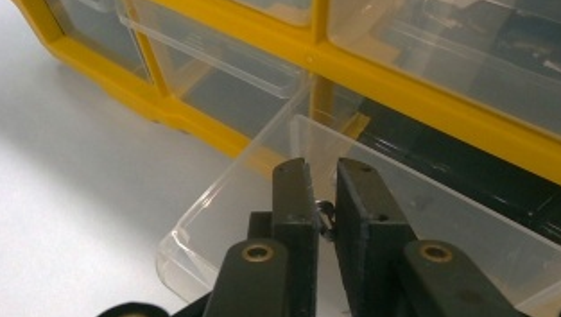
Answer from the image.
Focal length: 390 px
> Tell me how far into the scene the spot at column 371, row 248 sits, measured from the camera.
76 millimeters.
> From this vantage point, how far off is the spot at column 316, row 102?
171 millimeters.
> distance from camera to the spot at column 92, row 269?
228 millimeters.
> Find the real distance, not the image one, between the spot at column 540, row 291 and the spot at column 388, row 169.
64 millimeters.
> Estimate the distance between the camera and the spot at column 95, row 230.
243 millimeters.
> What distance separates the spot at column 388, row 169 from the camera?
144 millimeters.
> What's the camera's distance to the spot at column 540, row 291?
125 millimeters.
